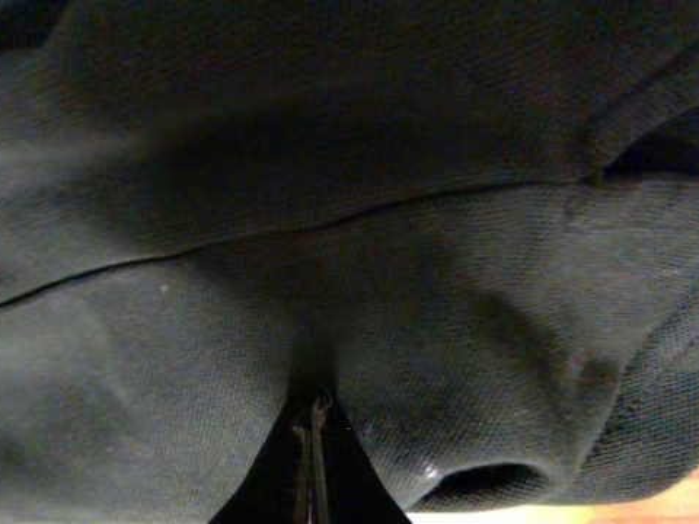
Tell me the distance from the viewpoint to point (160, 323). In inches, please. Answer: 3.3 inches
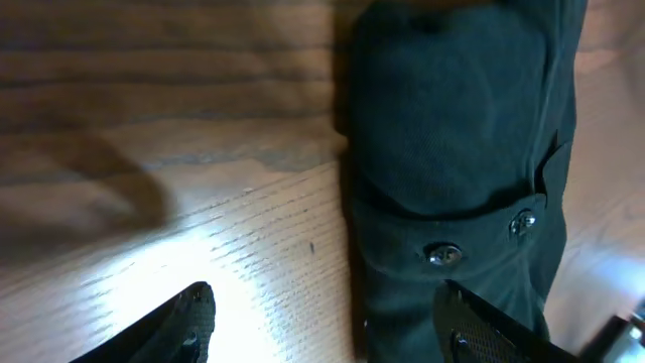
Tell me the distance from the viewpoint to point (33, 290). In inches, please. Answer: 3.8 inches
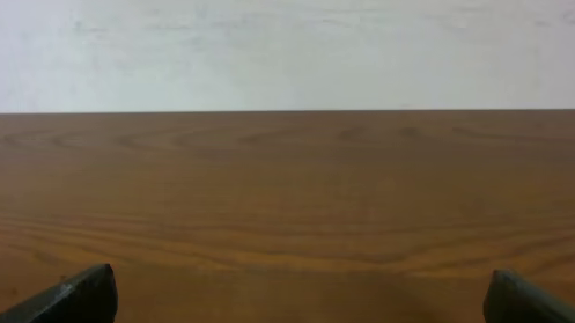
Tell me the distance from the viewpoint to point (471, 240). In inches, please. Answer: 13.4 inches
